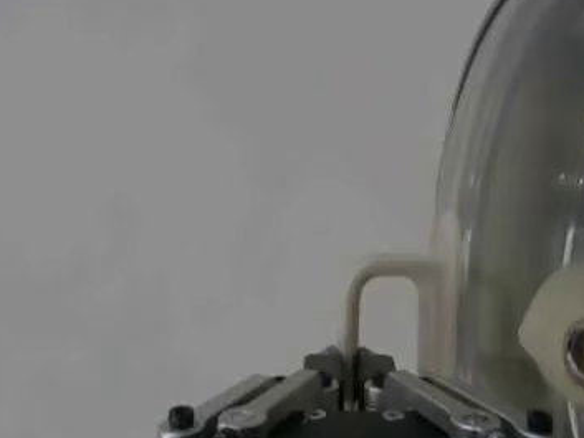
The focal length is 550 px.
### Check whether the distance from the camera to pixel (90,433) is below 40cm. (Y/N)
N

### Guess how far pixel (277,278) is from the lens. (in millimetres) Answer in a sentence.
The range from the camera to pixel (277,278) is 493mm.

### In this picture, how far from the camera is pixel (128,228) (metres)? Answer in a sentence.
The z-distance from the camera to pixel (128,228) is 0.499m.

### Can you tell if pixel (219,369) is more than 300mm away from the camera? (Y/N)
Y

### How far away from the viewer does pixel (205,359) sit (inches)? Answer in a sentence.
The distance from the camera to pixel (205,359) is 19.4in.

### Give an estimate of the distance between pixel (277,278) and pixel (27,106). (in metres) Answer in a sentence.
The distance separating pixel (277,278) and pixel (27,106) is roughly 0.279m.

